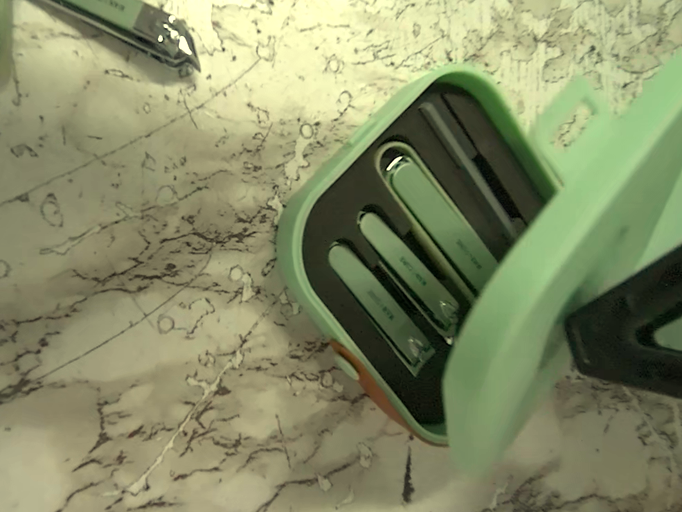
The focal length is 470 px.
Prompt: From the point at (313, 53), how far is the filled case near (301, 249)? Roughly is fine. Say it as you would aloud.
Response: seventy millimetres

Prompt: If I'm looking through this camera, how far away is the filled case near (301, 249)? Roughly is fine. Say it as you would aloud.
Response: one hundred sixty millimetres

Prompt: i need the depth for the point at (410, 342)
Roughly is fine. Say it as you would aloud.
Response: one hundred eighty-three millimetres

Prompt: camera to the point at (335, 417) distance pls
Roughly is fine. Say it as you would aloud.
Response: one hundred eighty-nine millimetres

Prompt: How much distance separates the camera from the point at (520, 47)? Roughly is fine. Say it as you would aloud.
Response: two hundred eighteen millimetres

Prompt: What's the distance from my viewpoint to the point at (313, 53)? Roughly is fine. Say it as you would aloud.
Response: one hundred seventy-two millimetres

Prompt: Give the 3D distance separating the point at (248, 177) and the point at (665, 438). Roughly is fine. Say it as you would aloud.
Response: two hundred fifty-seven millimetres

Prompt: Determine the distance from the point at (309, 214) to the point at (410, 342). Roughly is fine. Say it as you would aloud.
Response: sixty millimetres

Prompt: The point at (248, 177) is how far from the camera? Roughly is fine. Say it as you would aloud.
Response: one hundred sixty-five millimetres

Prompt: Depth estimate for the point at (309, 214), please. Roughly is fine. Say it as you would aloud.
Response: one hundred sixty millimetres

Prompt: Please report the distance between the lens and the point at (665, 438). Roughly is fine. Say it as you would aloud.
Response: two hundred eighty-three millimetres

